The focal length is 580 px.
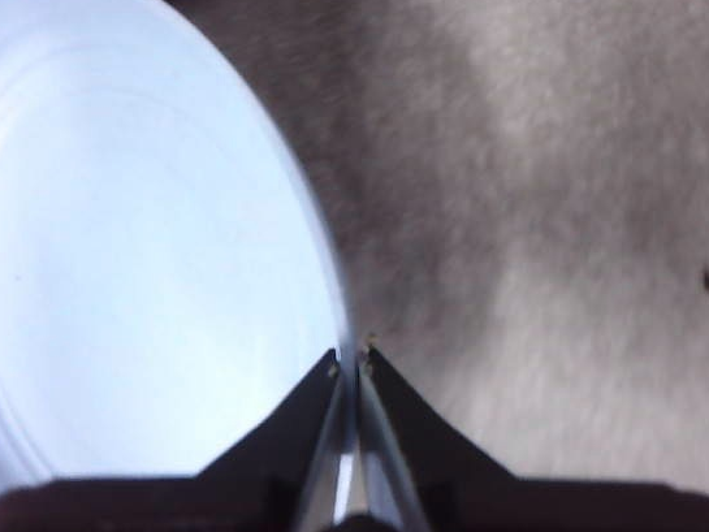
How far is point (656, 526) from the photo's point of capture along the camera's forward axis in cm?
5.4

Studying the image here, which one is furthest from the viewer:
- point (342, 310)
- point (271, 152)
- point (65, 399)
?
point (65, 399)

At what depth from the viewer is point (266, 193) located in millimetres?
155

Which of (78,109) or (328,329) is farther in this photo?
(78,109)

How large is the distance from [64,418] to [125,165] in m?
0.097

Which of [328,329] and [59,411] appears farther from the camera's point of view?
[59,411]

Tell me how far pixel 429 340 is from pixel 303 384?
0.078 metres

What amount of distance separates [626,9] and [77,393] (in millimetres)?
206

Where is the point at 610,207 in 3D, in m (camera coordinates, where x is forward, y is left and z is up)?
(0.149, -0.065, 0.015)

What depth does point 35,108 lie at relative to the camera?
0.593ft

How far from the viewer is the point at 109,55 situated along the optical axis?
0.531ft

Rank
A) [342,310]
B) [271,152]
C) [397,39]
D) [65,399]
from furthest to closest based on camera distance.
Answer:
[65,399], [397,39], [271,152], [342,310]

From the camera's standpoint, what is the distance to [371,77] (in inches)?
7.07

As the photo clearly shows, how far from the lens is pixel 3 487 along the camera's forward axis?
0.688ft

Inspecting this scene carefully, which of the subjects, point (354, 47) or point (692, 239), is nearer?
point (692, 239)

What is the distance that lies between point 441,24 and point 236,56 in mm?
78

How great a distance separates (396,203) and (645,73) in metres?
0.074

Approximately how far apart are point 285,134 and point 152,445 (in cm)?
11.2

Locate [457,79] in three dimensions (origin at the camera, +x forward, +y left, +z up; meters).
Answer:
(0.166, -0.029, 0.053)

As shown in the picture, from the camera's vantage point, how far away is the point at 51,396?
0.212 metres

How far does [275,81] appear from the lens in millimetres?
199

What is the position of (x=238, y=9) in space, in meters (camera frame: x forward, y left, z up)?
(0.203, 0.040, 0.090)

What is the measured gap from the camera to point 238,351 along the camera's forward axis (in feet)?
0.563
